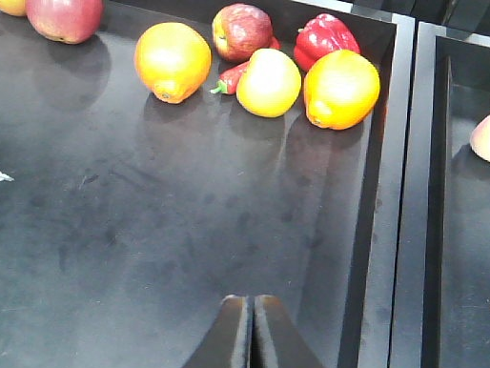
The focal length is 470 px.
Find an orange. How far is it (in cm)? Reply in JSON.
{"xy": [173, 57], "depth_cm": 55.7}
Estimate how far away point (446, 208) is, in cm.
50.9
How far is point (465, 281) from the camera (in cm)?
50.8
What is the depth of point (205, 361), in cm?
8.8
